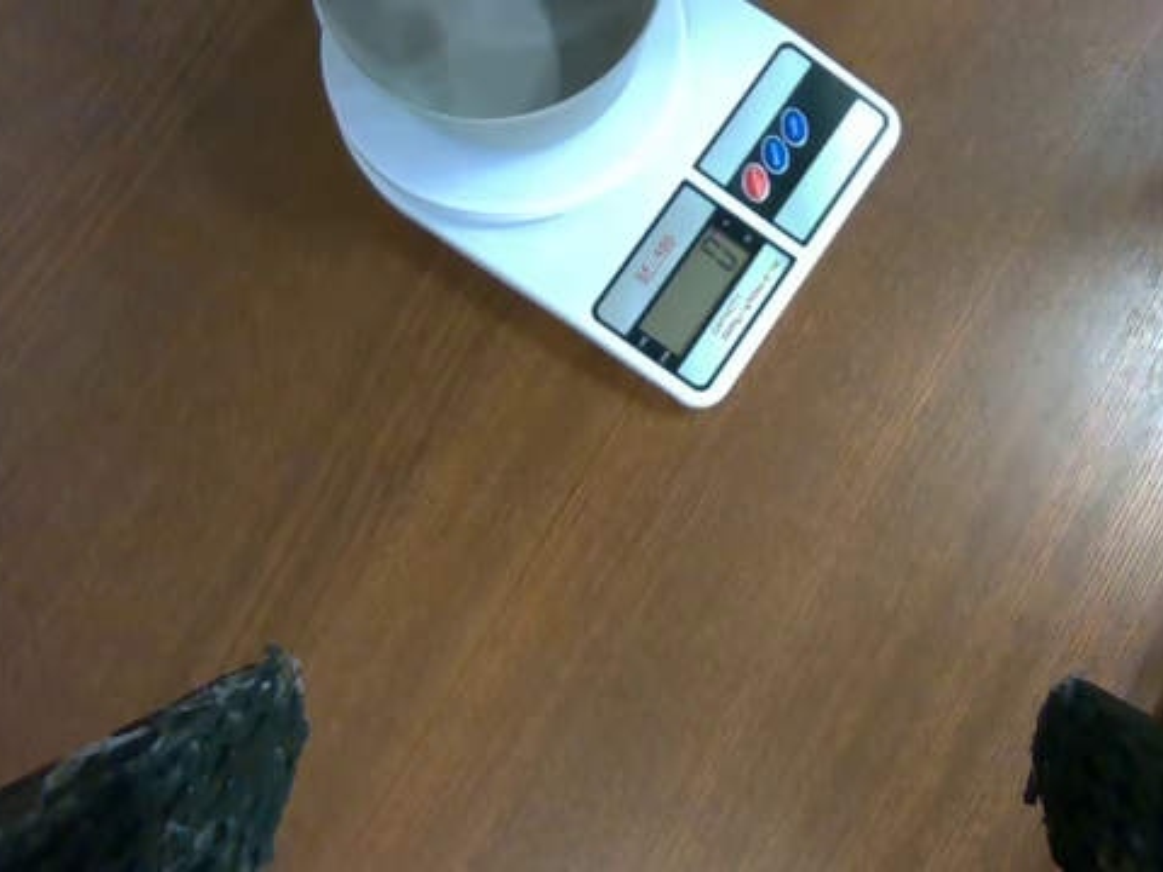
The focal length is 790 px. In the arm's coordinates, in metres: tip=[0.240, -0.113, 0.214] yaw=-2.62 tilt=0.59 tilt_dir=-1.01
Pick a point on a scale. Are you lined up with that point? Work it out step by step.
Scale: pixel (657, 226)
Where the gripper would land: (694, 596)
Gap right in the picture ~ -0.016 m
Gap up in the picture ~ 0.147 m
Picture right, in the arm's axes = (cos(yaw), sin(yaw)) = (cos(-2.62), sin(-2.62)) = (-0.867, -0.498)
Picture up, in the arm's axes = (-sin(yaw), cos(yaw)) = (0.498, -0.867)
Move = gap right * picture right + gap up * picture up = -0.016 * (-0.867, -0.498) + 0.147 * (0.498, -0.867) = (0.087, -0.119) m
Target = tip + move = (0.240, -0.113) + (0.087, -0.119) = (0.327, -0.232) m
Distance to move = sqrt(0.087**2 + (-0.119)**2) = 0.147 m
Lined up (within 0.02 m)? 0.147 >= 0.02, so no
